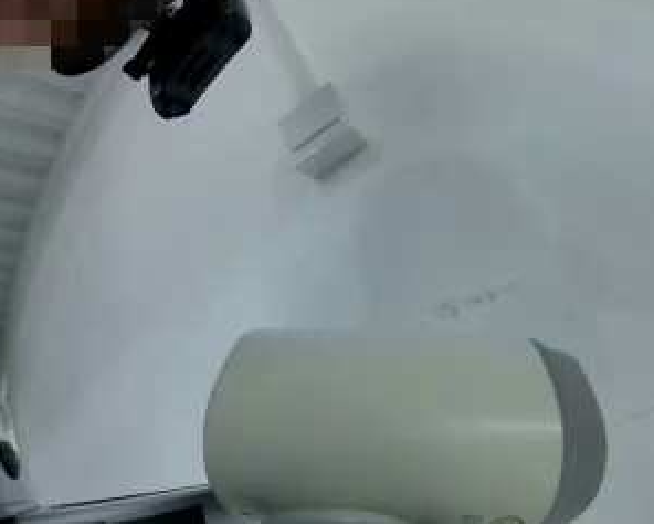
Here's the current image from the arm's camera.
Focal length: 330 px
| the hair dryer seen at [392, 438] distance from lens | 3.0 inches |
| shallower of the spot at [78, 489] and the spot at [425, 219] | the spot at [425, 219] |
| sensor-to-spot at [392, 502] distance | 2.8 inches |
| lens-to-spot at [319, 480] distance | 3.0 inches |
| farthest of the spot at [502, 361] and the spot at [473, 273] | the spot at [473, 273] |
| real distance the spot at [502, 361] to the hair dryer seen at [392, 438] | 1.6 inches |
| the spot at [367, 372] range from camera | 3.5 inches |
